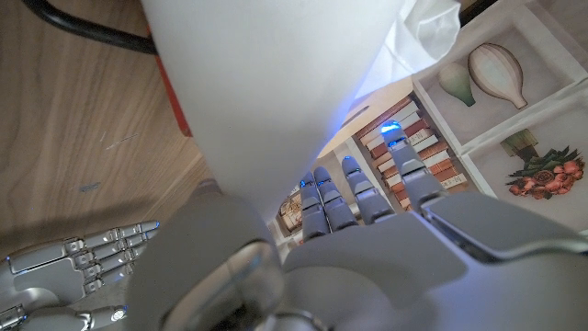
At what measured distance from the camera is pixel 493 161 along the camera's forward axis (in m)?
0.37

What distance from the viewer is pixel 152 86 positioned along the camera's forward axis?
199 mm

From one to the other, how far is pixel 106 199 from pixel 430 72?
62.7 cm

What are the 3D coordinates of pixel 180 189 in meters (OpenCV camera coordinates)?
(-0.253, 0.029, 0.449)

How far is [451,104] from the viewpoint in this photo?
396 millimetres

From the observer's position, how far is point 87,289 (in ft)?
1.00

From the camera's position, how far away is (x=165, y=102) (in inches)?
8.80

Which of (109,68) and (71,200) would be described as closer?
(109,68)

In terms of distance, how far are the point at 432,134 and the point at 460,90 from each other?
87 millimetres

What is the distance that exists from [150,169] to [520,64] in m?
0.64

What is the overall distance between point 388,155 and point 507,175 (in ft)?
0.66

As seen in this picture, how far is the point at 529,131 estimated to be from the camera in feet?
1.16

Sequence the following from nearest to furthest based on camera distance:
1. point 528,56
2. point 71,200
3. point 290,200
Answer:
point 71,200 → point 528,56 → point 290,200

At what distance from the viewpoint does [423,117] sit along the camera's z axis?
415 mm

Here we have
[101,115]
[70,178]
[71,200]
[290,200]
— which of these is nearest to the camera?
[101,115]

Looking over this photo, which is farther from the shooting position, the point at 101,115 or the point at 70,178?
the point at 70,178

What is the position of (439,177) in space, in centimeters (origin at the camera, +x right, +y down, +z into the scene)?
(29.7, 0.4, 41.8)

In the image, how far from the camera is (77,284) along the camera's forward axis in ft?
0.96

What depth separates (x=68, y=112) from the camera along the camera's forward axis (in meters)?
0.18

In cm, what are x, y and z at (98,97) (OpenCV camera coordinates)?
(-17.5, -6.4, 18.1)

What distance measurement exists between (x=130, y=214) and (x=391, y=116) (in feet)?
1.95

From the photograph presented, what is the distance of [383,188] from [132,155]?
0.47 metres

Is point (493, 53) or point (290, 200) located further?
point (290, 200)
